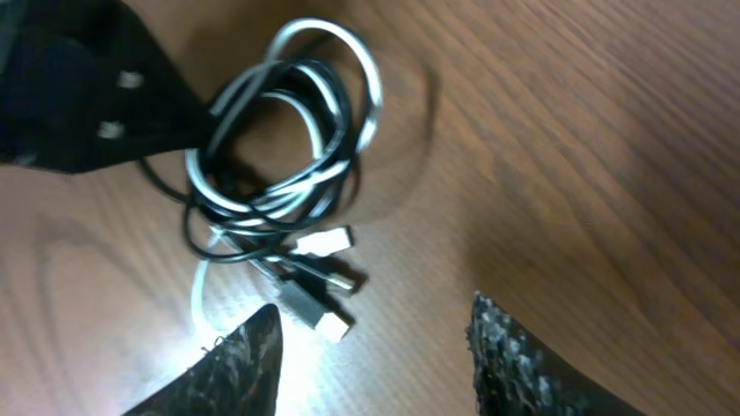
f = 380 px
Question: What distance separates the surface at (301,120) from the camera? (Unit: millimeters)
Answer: Around 225 mm.

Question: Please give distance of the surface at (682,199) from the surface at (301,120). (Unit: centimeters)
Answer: My estimate is 20.4 cm.

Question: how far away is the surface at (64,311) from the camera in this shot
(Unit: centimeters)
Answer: I'd say 22.9 cm.

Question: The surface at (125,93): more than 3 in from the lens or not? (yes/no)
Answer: Yes

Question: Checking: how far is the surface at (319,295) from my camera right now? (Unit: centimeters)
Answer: It's roughly 20.4 cm from the lens.

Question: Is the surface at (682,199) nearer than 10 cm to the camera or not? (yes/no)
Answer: No

